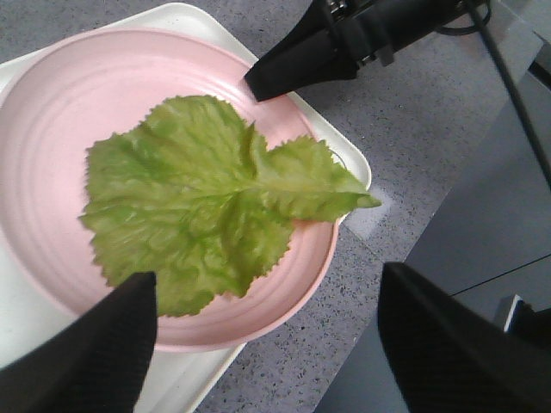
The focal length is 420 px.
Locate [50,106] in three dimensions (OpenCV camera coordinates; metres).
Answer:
(-0.125, -0.048, 0.250)

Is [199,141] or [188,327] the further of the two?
[199,141]

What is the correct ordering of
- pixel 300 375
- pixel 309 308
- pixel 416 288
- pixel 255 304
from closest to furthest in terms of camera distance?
1. pixel 416 288
2. pixel 255 304
3. pixel 300 375
4. pixel 309 308

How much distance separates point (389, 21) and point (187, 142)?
141 mm

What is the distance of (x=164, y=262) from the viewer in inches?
9.36

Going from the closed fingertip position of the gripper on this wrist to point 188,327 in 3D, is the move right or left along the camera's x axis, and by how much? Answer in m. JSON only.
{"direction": "left", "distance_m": 0.040}

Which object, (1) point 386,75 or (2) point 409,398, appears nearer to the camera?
(2) point 409,398

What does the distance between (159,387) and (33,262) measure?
0.11m

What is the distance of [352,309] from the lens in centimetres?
33.4

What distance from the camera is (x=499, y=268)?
111.3 centimetres

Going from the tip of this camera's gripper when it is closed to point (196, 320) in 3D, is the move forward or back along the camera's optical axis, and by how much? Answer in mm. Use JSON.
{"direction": "forward", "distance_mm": 112}

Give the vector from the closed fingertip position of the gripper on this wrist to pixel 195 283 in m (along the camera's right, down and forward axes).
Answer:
(-0.039, 0.023, 0.116)

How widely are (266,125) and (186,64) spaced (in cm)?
7.2

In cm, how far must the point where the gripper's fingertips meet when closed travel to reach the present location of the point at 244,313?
12.9

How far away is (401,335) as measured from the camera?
102mm

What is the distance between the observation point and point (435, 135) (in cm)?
49.4

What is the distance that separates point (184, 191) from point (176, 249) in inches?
1.44

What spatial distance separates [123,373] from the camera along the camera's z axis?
92 millimetres

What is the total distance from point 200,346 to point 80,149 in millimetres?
135

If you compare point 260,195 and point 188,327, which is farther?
point 260,195

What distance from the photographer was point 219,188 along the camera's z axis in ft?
0.87

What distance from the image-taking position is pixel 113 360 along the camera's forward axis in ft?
0.28

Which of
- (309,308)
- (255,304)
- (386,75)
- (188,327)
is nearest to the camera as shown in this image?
(188,327)

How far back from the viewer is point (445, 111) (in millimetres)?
526

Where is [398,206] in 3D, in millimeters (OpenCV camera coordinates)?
(129, 17, 412)

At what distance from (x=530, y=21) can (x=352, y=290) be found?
715mm

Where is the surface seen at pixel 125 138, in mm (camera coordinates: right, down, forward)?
(-83, -30, 255)
